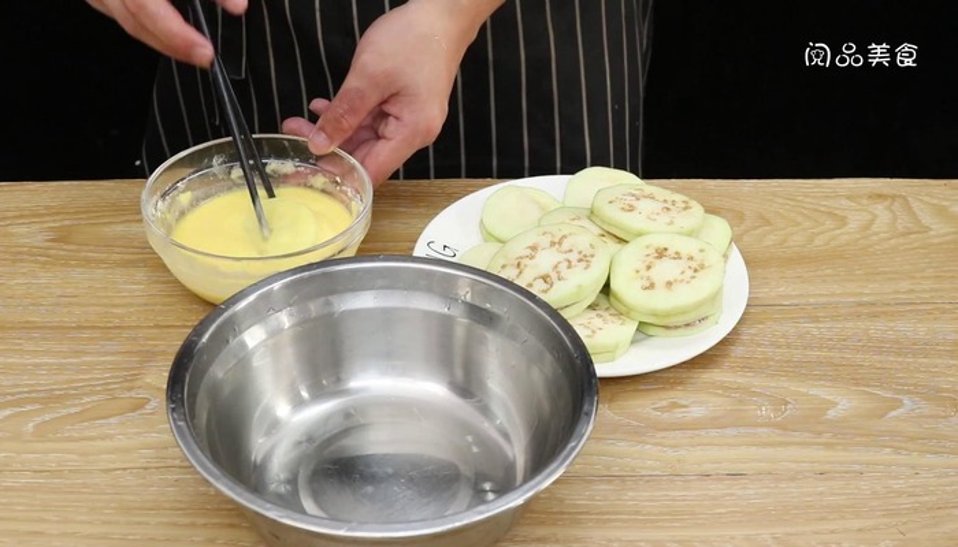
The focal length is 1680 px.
The image puts the white ceramic plate at 643,348 at a depth of 110.2 cm.
The estimate for the length of the white ceramic plate at 643,348 is 21.5 cm.
